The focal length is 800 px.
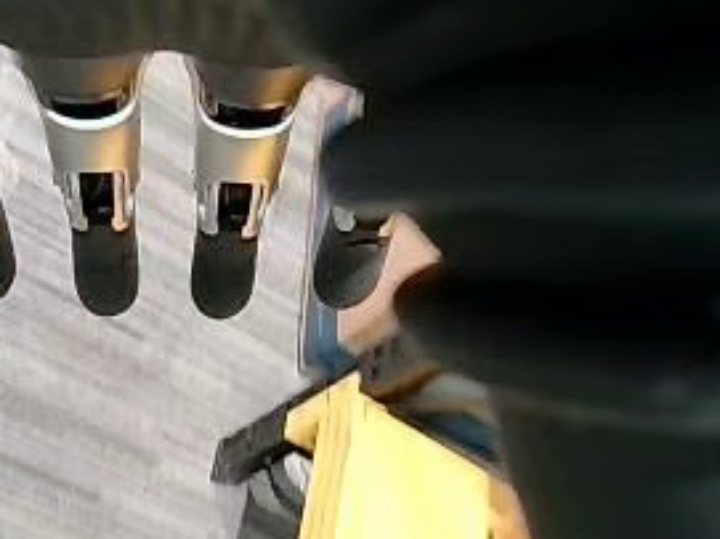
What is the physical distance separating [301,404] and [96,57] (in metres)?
0.636

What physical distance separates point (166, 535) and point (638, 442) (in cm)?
69.0

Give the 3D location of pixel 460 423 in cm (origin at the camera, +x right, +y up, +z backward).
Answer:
(7.9, -12.2, -64.8)

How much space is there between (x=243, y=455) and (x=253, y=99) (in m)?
0.654

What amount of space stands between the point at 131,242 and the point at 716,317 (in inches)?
5.36

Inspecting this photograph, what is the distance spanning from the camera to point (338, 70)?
0.219 feet

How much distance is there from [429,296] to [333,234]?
0.072 m

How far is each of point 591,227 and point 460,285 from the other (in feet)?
0.043

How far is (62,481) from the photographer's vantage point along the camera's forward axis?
0.633 metres

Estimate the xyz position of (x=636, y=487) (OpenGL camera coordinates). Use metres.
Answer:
(0.016, -0.013, -0.050)

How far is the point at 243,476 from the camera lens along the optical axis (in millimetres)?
746

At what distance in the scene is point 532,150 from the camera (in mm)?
52

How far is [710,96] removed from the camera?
0.156 ft

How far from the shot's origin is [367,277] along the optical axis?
0.149m

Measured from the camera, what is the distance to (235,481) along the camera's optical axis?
75.2 cm

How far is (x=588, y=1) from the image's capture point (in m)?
0.051

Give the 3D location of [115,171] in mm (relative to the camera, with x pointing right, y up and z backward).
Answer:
(-44, 18, -145)

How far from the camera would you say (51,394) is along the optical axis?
2.195 feet
